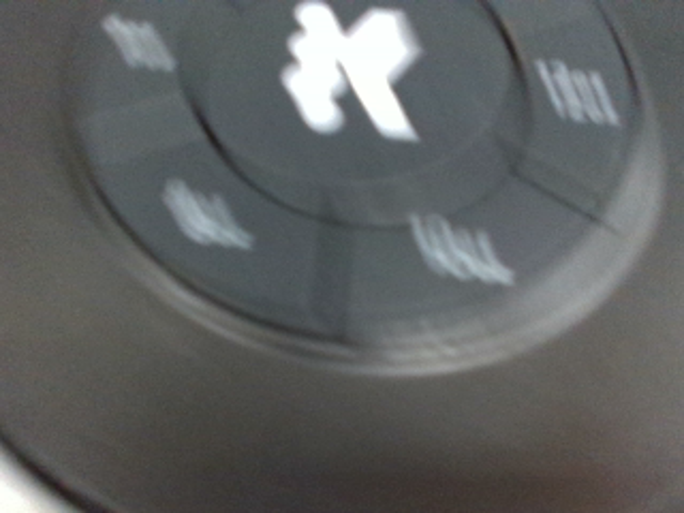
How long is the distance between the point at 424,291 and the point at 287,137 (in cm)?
2.4

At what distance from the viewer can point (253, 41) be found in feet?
0.27

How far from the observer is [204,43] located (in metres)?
0.08

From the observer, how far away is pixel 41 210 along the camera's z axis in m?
0.07

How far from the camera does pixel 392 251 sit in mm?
69

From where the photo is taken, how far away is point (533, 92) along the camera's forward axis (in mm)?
80

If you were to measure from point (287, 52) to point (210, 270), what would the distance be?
31 mm

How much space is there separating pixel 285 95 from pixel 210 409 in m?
0.04

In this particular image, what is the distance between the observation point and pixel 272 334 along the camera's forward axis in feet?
0.21

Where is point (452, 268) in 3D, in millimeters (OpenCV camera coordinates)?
(10, 1, 68)

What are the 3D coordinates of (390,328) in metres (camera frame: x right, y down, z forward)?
(0.004, 0.007, 0.064)

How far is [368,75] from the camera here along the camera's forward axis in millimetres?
80

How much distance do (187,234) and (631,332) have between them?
0.05 metres

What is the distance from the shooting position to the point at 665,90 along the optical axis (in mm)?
81

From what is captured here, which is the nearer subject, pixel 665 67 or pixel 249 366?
pixel 249 366

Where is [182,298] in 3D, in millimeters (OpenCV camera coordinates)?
(-17, 4, 66)

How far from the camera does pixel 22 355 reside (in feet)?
0.20

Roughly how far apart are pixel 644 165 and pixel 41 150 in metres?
0.07

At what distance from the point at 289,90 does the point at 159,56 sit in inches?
0.67
